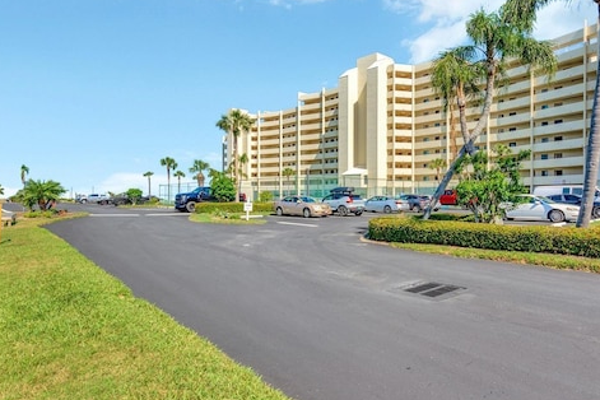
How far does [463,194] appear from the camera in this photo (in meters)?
13.8

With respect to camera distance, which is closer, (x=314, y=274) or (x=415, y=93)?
(x=314, y=274)

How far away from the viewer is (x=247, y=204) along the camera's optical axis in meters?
23.9

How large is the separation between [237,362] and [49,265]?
22.2 feet

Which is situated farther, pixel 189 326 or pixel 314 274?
pixel 314 274

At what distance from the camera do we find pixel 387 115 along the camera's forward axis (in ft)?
221

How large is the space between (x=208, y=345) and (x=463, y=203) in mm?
11880

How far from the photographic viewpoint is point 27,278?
7.83 m

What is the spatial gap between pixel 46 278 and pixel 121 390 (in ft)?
17.4

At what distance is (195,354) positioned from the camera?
423 cm

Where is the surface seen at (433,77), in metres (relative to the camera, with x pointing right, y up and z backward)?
(5.78, 5.30, -16.94)

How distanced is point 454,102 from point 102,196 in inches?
2315

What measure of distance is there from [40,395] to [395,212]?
96.8ft

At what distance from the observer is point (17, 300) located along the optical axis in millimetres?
6413

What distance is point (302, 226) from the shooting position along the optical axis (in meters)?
20.4

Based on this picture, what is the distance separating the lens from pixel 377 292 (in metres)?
7.23

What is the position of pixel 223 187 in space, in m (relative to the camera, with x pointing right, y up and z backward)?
(-6.25, 1.02, -33.43)

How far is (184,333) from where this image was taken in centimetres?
496

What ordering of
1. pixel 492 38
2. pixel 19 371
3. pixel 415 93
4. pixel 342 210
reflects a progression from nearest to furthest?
pixel 19 371 → pixel 492 38 → pixel 342 210 → pixel 415 93

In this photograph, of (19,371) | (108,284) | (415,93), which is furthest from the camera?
(415,93)

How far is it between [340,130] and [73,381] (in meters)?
70.9

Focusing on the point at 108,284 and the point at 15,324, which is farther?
the point at 108,284

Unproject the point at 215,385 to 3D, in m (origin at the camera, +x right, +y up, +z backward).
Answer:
(-0.72, -1.60, -3.51)
